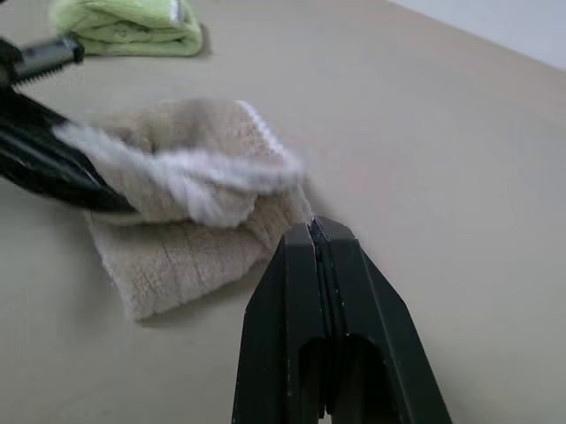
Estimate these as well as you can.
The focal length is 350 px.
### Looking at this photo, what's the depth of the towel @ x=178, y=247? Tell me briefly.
The depth is 161 mm.

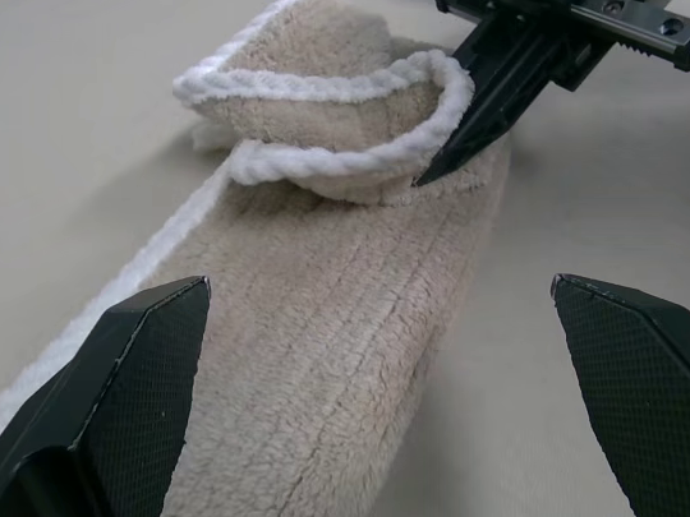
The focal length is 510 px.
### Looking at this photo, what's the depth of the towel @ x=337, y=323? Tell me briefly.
The depth is 146 mm.

